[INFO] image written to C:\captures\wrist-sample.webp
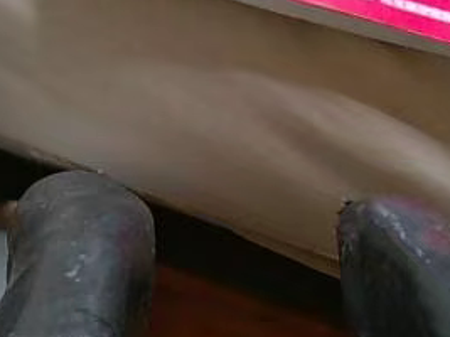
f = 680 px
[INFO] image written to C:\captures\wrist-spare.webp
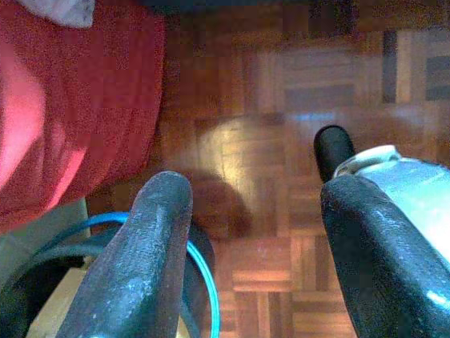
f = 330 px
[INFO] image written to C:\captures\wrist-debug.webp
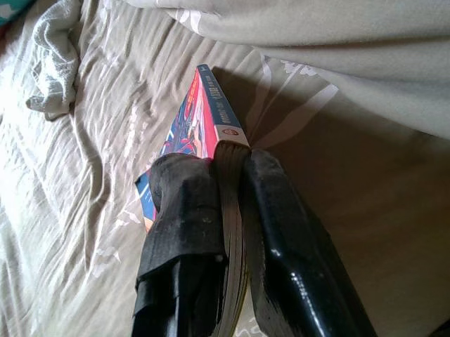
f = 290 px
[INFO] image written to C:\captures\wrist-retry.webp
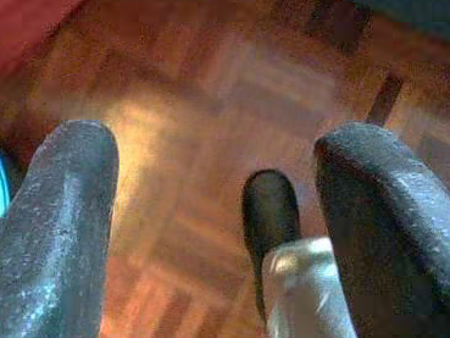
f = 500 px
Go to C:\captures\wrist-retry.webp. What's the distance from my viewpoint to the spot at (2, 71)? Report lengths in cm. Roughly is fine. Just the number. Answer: 64
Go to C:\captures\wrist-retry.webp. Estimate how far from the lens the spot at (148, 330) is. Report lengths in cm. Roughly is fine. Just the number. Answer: 69
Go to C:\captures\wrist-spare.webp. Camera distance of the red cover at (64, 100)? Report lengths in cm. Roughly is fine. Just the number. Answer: 39
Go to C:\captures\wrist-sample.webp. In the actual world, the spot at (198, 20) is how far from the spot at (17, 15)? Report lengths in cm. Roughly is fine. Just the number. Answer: 6
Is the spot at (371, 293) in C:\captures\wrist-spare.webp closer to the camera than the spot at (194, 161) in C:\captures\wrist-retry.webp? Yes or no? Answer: Yes
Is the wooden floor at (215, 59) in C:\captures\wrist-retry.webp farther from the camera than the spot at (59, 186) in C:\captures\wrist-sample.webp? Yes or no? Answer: Yes
